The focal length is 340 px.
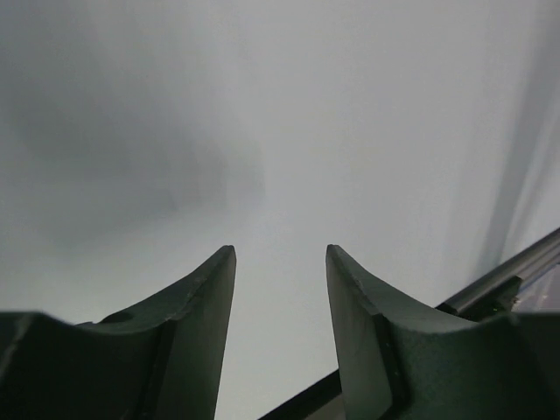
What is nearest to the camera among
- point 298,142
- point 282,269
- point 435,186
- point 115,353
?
point 115,353

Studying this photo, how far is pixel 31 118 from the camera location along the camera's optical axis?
121 millimetres

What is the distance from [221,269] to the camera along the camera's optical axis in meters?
0.12

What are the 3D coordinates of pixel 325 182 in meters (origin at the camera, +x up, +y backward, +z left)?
(0.019, -0.217, -0.027)

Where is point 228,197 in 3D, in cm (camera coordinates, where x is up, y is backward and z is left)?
(0.8, -18.0, 2.9)

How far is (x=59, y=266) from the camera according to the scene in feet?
0.47

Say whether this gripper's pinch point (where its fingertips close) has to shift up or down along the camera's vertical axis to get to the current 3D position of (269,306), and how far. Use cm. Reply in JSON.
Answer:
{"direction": "down", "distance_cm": 4.5}

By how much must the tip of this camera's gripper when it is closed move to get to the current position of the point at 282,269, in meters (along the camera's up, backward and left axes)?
(-0.019, -0.074, -0.001)

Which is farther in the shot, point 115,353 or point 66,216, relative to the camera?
point 66,216

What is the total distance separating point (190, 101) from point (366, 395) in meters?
0.13

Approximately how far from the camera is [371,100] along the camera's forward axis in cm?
21.5

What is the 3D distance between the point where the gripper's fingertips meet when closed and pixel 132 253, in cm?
7.0

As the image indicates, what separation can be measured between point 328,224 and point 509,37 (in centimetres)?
22.6

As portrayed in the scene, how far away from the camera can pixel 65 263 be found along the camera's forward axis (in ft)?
0.48

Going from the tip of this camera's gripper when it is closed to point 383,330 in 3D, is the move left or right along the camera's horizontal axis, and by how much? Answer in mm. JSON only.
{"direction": "right", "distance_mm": 22}

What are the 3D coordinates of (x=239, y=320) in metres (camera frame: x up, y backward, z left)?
(-0.069, -0.217, 0.028)

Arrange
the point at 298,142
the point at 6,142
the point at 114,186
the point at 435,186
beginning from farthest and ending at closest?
the point at 435,186
the point at 298,142
the point at 114,186
the point at 6,142

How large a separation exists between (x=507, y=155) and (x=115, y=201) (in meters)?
0.38

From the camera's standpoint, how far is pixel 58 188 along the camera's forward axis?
134mm

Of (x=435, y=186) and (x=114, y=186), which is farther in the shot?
(x=435, y=186)

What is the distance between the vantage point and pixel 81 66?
4.89 inches

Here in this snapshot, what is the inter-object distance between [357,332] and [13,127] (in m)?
0.13

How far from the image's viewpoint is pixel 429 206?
11.87 inches

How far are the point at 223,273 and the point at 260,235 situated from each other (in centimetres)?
8.4

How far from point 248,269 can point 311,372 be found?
13.7 cm

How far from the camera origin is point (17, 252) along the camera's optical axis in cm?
13.4

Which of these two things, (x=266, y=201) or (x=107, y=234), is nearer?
(x=107, y=234)
